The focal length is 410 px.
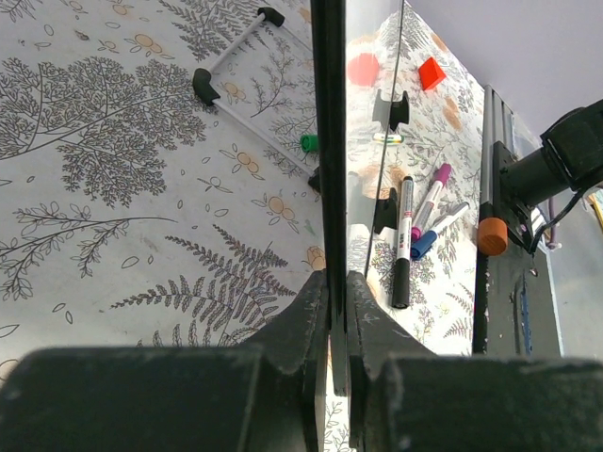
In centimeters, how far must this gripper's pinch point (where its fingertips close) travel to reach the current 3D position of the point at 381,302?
13.8

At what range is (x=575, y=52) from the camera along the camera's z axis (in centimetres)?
66.3

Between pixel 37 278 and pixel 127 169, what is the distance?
0.069 metres

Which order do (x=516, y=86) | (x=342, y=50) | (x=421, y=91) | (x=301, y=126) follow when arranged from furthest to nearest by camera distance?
(x=516, y=86) → (x=421, y=91) → (x=301, y=126) → (x=342, y=50)

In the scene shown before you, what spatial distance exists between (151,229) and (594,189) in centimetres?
49.5

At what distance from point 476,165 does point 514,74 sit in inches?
13.26

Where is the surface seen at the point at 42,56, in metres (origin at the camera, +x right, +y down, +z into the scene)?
(-0.130, -0.085, 0.218)

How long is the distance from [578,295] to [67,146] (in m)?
0.584

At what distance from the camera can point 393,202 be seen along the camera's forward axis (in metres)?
0.345

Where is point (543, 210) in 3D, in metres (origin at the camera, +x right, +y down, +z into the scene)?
(0.360, -0.023, 0.567)

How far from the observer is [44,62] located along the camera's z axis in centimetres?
21.7

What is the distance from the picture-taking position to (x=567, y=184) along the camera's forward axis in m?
0.459

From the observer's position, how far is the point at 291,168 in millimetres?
290

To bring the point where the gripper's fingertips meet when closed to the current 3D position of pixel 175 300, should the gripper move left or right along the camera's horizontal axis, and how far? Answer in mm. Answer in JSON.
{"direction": "left", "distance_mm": 71}

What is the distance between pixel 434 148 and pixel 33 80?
14.67 inches

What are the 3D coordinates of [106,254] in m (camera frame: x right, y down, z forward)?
(-0.085, 0.013, 0.188)

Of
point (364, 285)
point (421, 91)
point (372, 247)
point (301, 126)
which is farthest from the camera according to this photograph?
point (421, 91)

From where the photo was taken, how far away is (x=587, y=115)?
0.419 metres

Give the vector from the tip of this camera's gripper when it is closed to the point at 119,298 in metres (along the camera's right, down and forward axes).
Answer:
(-0.091, 0.011, 0.033)

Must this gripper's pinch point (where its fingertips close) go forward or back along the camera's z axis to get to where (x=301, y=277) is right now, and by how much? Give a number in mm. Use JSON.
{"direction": "forward", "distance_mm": 98}

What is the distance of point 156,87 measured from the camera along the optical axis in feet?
0.826

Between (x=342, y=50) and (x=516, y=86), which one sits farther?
(x=516, y=86)

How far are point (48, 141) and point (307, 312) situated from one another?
16.4cm

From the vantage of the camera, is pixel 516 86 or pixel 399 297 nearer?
pixel 399 297

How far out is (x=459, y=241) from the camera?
1.256 feet

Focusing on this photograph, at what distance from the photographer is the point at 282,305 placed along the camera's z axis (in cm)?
22.8

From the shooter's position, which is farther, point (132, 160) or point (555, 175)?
point (555, 175)
